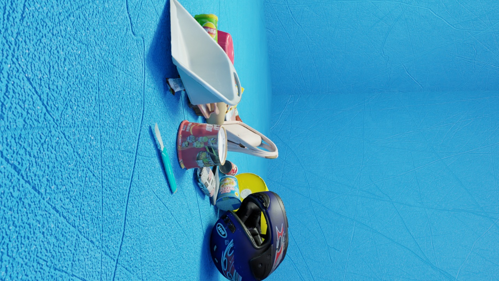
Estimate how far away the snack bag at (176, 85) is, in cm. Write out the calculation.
Endpoints: (167, 78), (174, 95)
True size ≈ 4.5 cm
Size in the image = sqrt((174 - 167)^2 + (95 - 78)^2) = 18 px
Focal length ≈ 360 px
Depth = focal length * true size / size in the image = 360 * 4.5 / 18 = 90.0 cm
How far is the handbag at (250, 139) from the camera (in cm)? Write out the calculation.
Endpoints: (223, 122), (277, 156)
True size ≈ 22.4 cm
Size in the image = sqrt((277 - 223)^2 + (156 - 122)^2) = 64 px
Depth = focal length * true size / size in the image = 360 * 22.4 / 64 = 126.0 cm
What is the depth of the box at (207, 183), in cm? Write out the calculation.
Endpoints: (204, 167), (209, 197)
True size ≈ 9.5 cm
Size in the image = sqrt((209 - 204)^2 + (197 - 167)^2) = 30 px
Depth = focal length * true size / size in the image = 360 * 9.5 / 30 = 114.0 cm
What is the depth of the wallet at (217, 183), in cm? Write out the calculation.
Endpoints: (217, 165), (214, 205)
True size ≈ 14.1 cm
Size in the image = sqrt((217 - 214)^2 + (205 - 165)^2) = 40 px
Depth = focal length * true size / size in the image = 360 * 14.1 / 40 = 126.9 cm
